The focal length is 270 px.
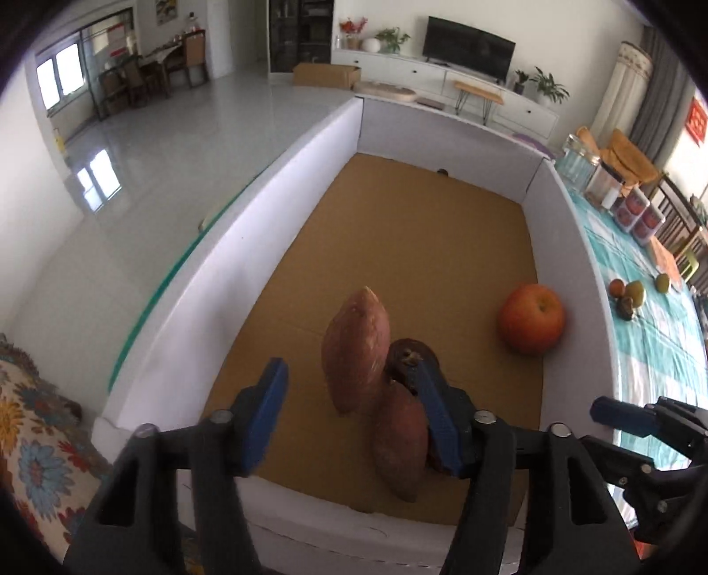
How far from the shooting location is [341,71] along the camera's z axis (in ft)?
6.32

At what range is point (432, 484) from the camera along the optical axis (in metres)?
0.16

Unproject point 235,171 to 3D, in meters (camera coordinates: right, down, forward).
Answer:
(-0.662, -0.695, 1.362)

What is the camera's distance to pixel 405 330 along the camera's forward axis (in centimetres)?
23.2

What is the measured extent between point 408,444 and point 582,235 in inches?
9.95

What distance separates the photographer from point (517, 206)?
0.36 meters

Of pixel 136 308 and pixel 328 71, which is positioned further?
pixel 328 71

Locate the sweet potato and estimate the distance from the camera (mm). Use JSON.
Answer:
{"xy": [355, 349], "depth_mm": 145}

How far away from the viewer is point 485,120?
1990 mm

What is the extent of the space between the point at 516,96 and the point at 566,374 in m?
2.83

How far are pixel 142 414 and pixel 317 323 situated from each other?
0.509 ft

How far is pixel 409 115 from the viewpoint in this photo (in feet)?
1.06

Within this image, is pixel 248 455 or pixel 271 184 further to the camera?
pixel 271 184

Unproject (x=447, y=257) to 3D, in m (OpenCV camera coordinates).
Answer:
(0.105, -0.039, 0.282)

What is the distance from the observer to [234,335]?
210mm

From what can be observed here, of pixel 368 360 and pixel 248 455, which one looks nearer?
pixel 248 455

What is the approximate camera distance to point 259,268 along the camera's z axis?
0.22 meters

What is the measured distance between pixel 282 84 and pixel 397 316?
3.21 m
